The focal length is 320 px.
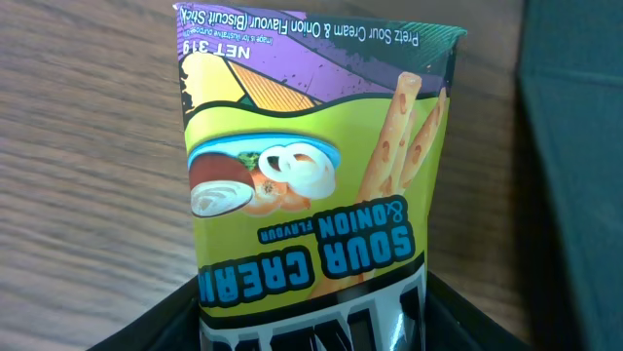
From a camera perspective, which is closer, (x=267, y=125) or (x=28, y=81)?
(x=267, y=125)

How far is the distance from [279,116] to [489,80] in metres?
0.097

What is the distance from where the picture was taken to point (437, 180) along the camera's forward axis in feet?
0.400

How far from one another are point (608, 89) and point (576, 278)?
7.5cm

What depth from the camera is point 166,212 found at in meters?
0.123

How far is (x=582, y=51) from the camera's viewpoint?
0.123 metres

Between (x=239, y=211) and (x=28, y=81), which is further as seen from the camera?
(x=28, y=81)

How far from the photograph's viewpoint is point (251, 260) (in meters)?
0.067

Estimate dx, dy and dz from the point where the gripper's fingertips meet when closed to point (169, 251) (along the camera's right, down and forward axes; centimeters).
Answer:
(-5.5, -0.5, 2.7)

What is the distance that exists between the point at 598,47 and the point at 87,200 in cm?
21.0

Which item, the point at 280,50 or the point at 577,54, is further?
the point at 577,54

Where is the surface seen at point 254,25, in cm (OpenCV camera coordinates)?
(-1.3, -3.3, 7.0)

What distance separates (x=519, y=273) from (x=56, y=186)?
18.4cm

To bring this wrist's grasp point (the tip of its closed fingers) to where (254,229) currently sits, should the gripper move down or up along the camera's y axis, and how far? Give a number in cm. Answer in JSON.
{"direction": "up", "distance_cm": 2.2}

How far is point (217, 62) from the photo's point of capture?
70 mm

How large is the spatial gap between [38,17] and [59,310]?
11.8 cm

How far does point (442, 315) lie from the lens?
7.3cm

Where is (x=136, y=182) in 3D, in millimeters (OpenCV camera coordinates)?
(-70, 3, 124)

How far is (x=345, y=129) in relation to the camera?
71 mm

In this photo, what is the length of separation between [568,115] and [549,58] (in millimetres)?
24

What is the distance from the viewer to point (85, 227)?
0.405 ft

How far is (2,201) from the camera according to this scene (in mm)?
124

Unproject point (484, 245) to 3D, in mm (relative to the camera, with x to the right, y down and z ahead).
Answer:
(65, 26, 121)

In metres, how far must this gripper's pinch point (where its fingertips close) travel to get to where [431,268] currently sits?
0.052

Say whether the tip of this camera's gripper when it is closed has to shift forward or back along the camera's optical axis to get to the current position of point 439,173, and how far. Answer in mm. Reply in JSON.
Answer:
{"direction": "forward", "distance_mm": 27}
